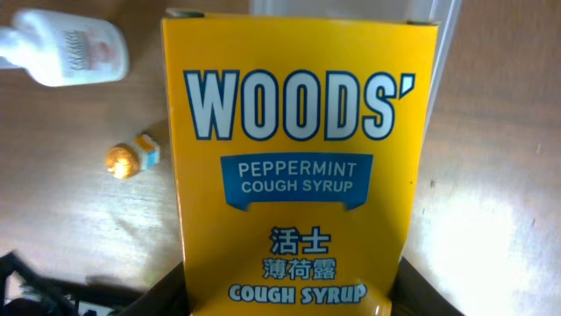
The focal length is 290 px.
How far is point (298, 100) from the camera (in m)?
0.057
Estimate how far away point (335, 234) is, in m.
0.064
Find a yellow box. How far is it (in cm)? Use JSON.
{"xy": [299, 91], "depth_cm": 5.7}
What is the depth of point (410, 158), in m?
0.062
